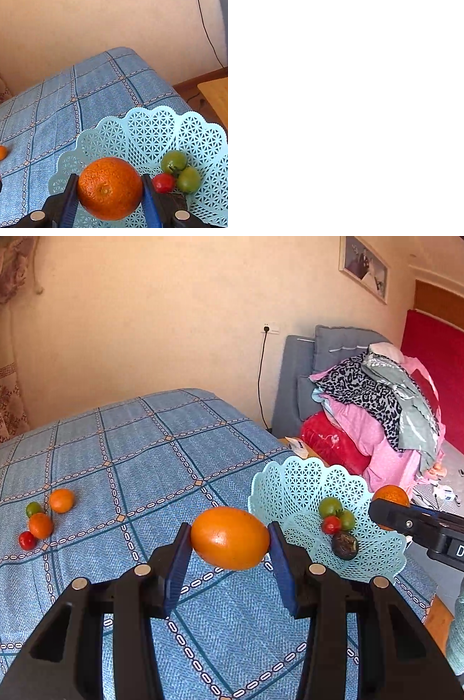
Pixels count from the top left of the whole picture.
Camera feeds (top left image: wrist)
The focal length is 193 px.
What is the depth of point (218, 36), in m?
1.203
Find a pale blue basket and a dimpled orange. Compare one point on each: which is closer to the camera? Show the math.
Pale blue basket: at (142, 126), depth: about 26.9 cm
Dimpled orange: at (110, 188), depth: about 10.1 cm
Comparison: 10.1 < 26.9
Closer: dimpled orange
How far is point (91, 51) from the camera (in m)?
1.211
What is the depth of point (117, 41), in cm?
118.8
